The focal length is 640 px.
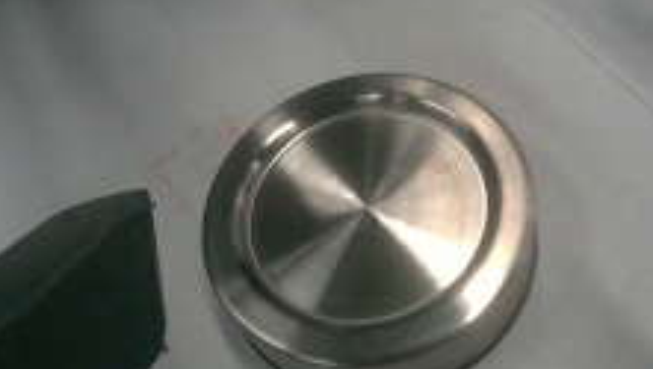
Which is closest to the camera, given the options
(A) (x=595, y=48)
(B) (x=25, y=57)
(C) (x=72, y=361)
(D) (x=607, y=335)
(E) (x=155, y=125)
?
(C) (x=72, y=361)

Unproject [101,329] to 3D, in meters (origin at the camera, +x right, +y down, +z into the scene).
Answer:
(-0.024, 0.016, 0.075)

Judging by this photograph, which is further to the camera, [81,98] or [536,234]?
[81,98]

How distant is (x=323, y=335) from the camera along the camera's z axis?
12.7 cm

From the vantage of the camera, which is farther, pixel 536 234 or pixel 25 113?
pixel 25 113

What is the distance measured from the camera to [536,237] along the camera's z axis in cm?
14.5

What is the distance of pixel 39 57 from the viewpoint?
218mm

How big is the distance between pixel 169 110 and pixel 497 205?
0.10 metres

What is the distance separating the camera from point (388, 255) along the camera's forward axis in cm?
13.1

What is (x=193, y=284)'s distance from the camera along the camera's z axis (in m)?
0.16

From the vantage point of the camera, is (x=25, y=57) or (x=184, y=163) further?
(x=25, y=57)

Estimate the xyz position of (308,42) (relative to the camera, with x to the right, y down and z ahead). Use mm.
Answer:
(-5, -43, 196)

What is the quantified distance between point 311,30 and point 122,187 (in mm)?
71

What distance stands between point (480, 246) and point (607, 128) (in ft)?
0.19

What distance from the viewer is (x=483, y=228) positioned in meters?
0.13

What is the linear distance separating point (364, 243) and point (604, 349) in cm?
5.5

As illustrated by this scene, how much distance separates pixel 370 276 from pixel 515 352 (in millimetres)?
36

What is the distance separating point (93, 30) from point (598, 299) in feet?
0.58

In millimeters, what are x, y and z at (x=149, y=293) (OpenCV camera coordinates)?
(-22, 14, 85)

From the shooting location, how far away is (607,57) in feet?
0.55

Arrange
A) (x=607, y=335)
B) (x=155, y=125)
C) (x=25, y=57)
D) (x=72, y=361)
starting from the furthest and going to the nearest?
(x=25, y=57)
(x=155, y=125)
(x=607, y=335)
(x=72, y=361)

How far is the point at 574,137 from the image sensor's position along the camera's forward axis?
6.17 inches

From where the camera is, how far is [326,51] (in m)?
0.19
